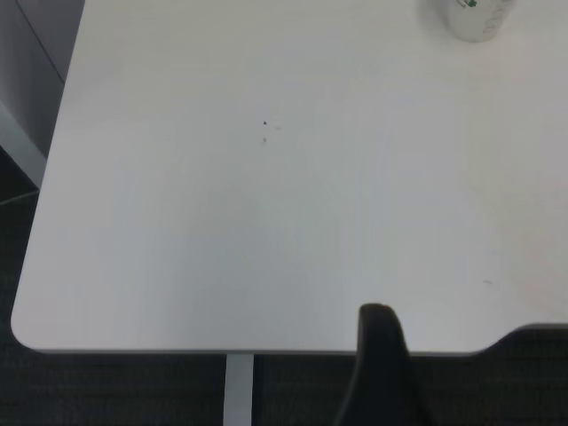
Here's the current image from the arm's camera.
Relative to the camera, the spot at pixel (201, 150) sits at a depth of twenty-two inches.
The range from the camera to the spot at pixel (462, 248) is twenty inches.
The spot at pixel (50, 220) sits twenty-one inches from the camera.
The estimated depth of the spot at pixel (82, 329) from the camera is nineteen inches.
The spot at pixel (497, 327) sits nineteen inches from the camera.
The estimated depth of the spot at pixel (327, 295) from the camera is nineteen inches.
